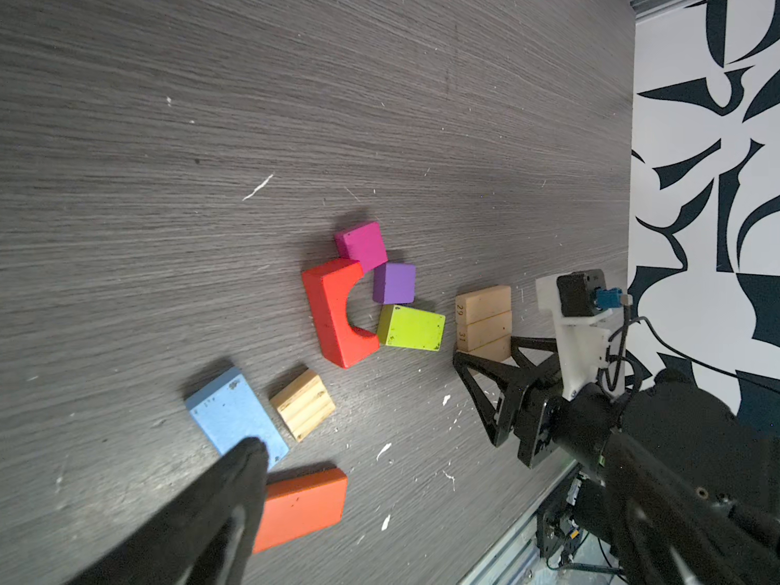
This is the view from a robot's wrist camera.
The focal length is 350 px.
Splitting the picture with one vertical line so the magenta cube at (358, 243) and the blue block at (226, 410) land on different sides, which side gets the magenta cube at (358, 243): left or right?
right

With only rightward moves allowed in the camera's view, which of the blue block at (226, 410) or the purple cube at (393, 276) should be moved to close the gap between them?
the blue block

